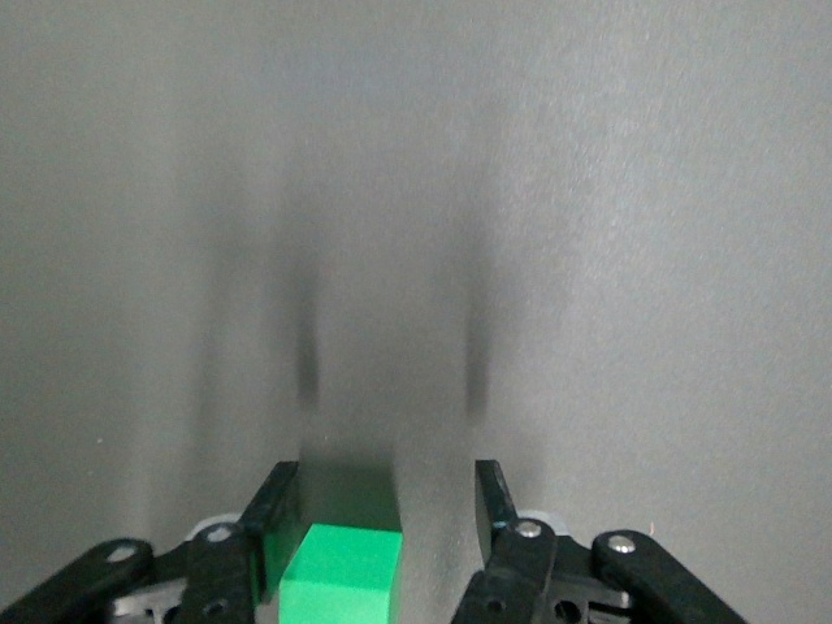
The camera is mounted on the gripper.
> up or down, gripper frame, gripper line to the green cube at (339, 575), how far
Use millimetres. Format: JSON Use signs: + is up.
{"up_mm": -19}
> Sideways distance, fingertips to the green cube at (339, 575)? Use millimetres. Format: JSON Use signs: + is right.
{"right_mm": -15}
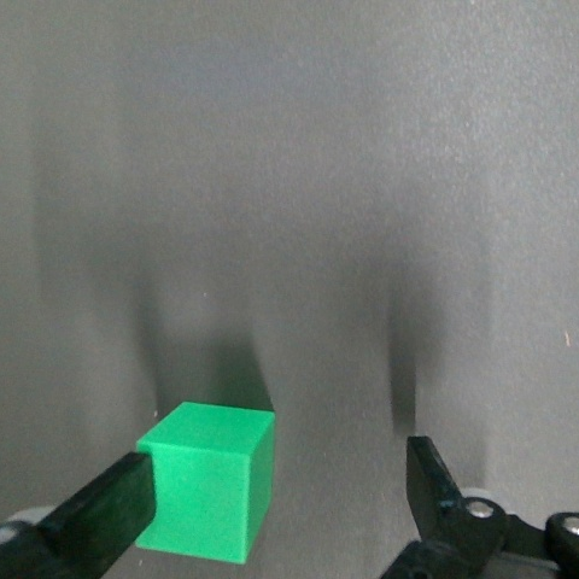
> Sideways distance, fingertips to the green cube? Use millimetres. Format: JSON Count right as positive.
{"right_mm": -19}
